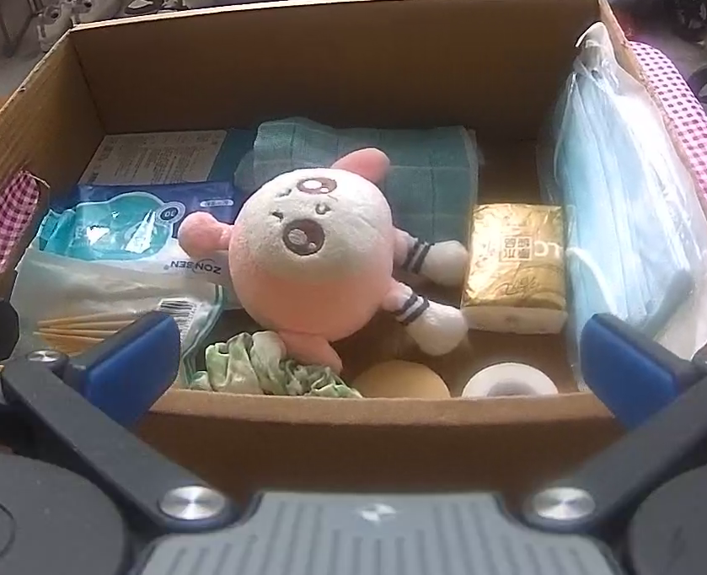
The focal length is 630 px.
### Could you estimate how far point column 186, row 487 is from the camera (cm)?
6.6 cm or so.

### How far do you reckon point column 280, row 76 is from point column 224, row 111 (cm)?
Estimated: 5.2 cm.

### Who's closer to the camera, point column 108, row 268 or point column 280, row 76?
Looks like point column 108, row 268.

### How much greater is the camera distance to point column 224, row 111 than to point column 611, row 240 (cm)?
Something like 14.2 cm.

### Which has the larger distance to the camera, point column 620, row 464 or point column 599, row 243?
Point column 599, row 243, by depth.

